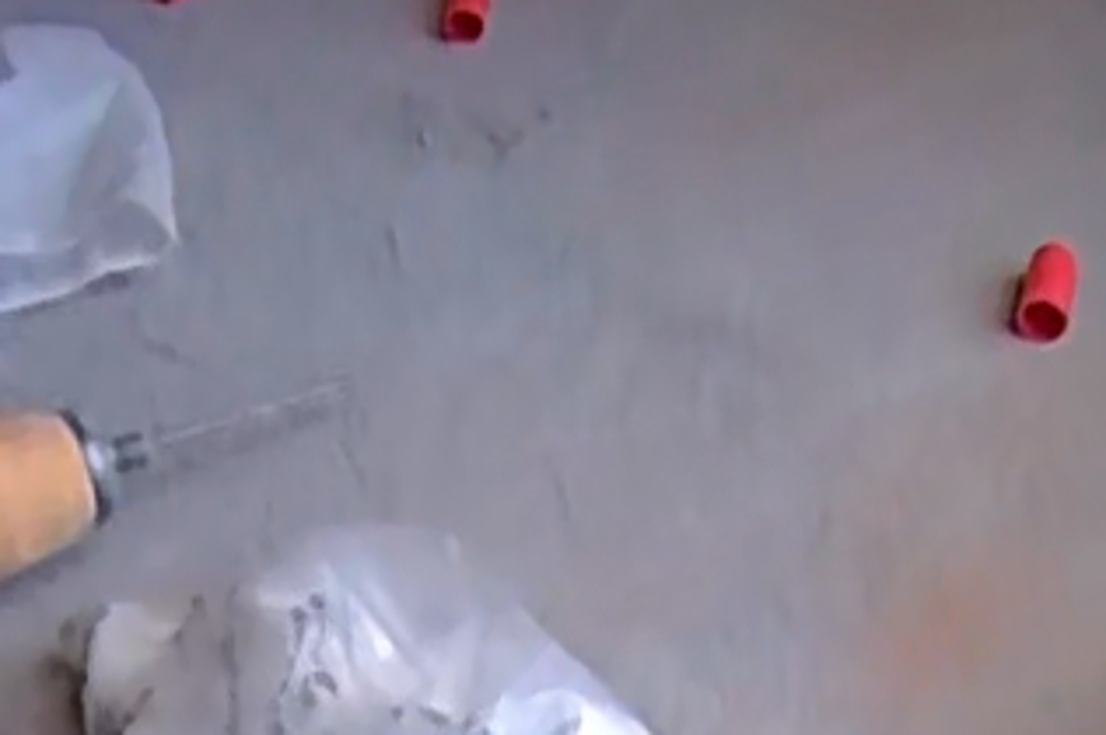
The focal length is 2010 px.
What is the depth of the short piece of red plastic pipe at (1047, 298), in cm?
81.0
